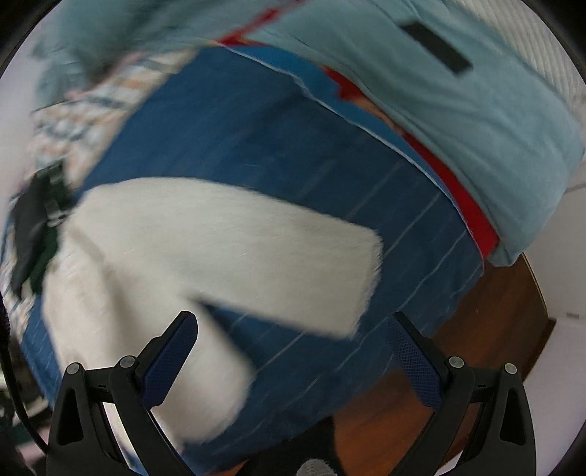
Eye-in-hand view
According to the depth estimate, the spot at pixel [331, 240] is 315 millimeters from the camera.
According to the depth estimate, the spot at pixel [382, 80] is 293 millimeters from the camera.
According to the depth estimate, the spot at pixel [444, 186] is 300 millimeters from the camera.
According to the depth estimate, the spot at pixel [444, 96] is 255 millimeters from the camera.
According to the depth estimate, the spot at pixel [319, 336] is 310 millimeters from the camera.
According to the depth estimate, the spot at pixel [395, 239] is 302 millimeters from the camera.
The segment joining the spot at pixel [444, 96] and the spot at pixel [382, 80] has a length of 117 millimeters.
